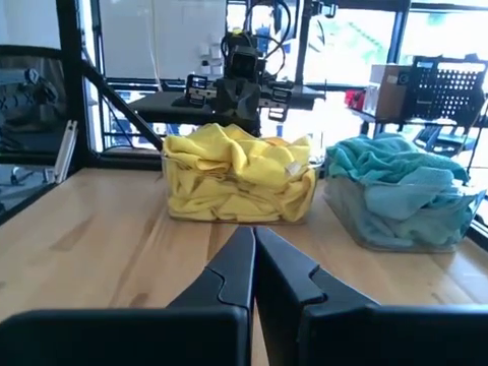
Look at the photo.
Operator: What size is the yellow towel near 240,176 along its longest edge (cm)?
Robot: Around 23.6 cm.
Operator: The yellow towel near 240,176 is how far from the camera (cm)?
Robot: Around 48.4 cm.
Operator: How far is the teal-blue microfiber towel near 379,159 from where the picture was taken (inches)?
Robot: Around 20.8 in.
